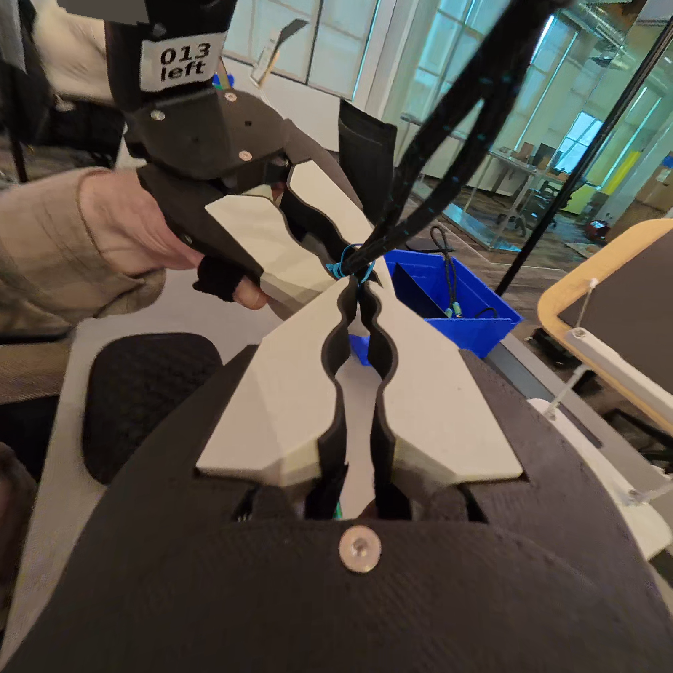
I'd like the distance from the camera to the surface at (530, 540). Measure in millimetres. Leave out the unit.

54

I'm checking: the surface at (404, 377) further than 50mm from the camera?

yep

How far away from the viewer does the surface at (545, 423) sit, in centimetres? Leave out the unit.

7.2

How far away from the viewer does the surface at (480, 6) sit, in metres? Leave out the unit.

4.136

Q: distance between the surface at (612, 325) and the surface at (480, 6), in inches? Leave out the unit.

236.7

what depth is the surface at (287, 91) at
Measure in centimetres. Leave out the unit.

436.8

